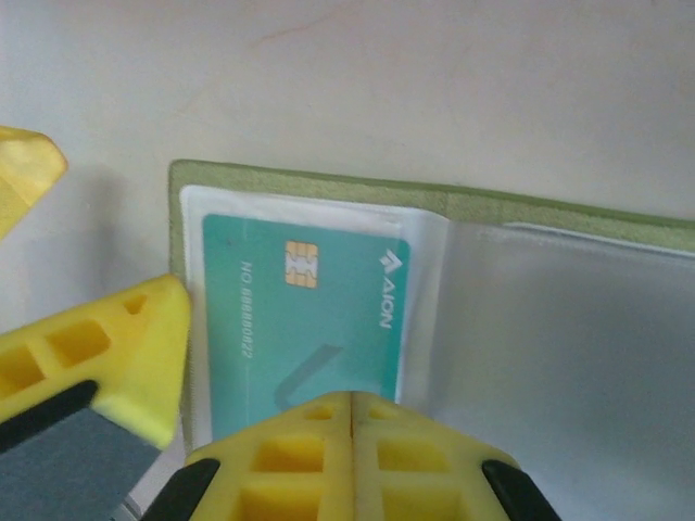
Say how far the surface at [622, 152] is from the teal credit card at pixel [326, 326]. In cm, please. ~7.4 centimeters.
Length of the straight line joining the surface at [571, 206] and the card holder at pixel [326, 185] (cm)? ~5.8 centimeters.
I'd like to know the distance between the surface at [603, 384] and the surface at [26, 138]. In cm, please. ~18.3 centimeters.
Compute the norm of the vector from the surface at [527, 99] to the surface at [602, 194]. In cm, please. ~2.4 centimeters.
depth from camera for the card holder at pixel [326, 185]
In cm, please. ~11.2 centimeters.
